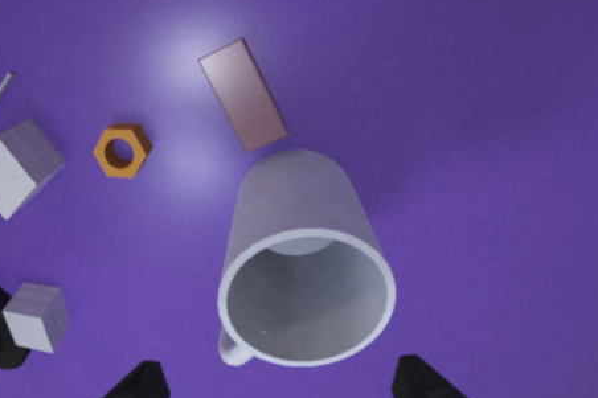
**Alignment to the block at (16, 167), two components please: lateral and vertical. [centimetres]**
13.1 cm to the left / 4.6 cm up.

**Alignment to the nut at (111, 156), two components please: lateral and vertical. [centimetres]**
8.8 cm to the left / 3.9 cm up.

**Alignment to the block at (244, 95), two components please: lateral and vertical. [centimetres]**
1.6 cm to the left / 6.8 cm up.

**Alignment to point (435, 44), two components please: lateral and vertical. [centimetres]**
7.9 cm to the right / 9.7 cm up.

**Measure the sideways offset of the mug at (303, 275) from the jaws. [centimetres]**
1.4 cm to the right.

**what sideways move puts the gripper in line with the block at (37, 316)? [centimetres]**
15.5 cm to the left.

